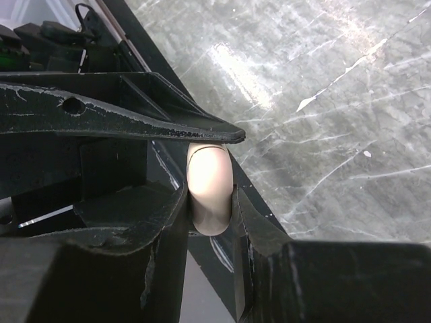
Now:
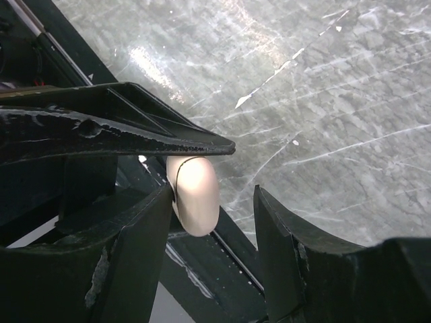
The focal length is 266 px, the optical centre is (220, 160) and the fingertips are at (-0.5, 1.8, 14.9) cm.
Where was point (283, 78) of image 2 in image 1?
[355, 77]
